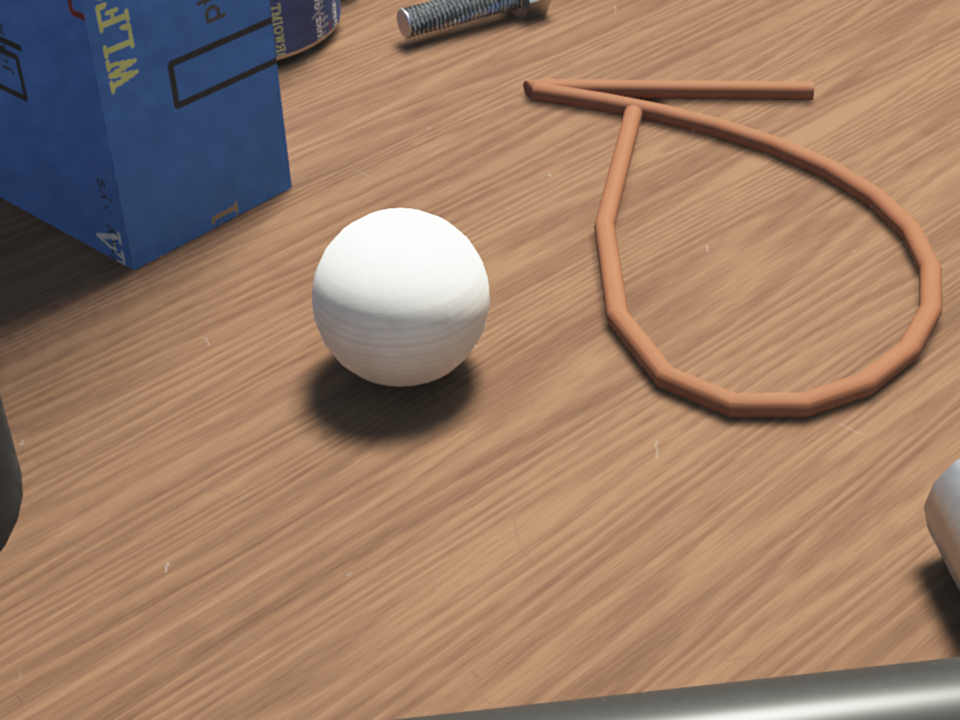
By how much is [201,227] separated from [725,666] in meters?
0.197

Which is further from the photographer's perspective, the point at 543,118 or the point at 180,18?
the point at 543,118

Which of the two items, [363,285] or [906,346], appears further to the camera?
[906,346]

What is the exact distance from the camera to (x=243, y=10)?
1.299 feet

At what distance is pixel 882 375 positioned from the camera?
347 millimetres

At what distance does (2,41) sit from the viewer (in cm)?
39.2

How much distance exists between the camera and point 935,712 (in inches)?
9.56

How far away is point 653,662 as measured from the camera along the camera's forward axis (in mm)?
286

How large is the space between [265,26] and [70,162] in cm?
6.1

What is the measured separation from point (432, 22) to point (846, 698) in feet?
1.028

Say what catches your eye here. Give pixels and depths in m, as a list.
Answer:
- ball [400, 297]: 0.331 m

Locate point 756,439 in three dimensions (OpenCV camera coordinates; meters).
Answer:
(0.060, 0.017, 0.338)

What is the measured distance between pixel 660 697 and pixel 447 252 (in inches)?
4.85

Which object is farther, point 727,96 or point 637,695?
point 727,96

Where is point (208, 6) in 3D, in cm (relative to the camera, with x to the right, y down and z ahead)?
(-6.7, -8.7, 38.7)

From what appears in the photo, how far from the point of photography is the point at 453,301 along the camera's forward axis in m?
0.336

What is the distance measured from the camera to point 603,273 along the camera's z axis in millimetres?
386

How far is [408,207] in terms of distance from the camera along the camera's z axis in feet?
1.389
